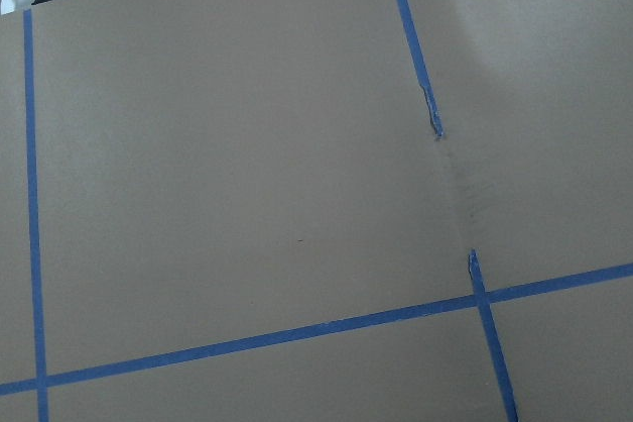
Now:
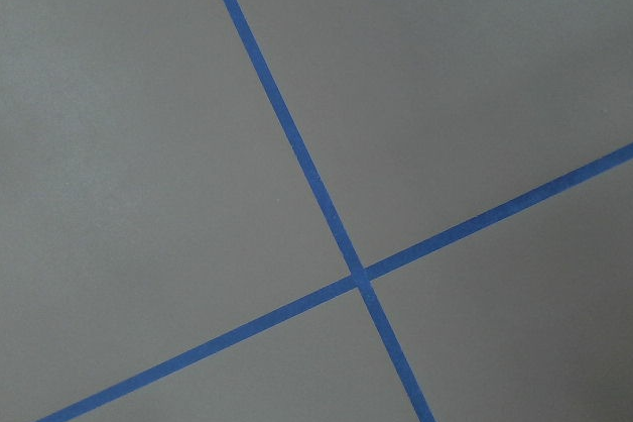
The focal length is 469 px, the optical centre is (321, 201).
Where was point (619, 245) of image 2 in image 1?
[233, 414]
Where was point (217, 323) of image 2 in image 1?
out of view
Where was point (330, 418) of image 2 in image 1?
out of view
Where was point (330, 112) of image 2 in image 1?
[70, 244]
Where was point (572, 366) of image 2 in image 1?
out of view
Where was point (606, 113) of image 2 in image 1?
[258, 305]
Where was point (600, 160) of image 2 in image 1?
[242, 340]
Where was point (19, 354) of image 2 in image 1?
out of view
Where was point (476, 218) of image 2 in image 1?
[140, 359]
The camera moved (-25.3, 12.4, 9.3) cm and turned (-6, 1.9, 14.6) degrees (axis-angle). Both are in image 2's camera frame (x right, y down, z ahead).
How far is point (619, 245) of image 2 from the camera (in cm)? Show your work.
In image 1: (233, 414)
Lens distortion: small
Corrected for the turn = (233, 414) rotated by (6, -1.9, -14.6) degrees = (270, 375)
Shift in x = 270 − 619 = -349 px
Pixels from centre = 270 − 321 = -51 px
Depth = (focal length × move right − pixels from centre × move ahead) ÷ shift = (469 × (-25.3) − (-51) × 9.3) ÷ (-349) = (-11865.7 − (-474.3)) ÷ (-349) = -11391.4 ÷ (-349) = 32.6 cm
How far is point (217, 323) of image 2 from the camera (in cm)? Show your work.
In image 1: out of view, so can't triangulate
Estimated depth ≈ 35.9 cm
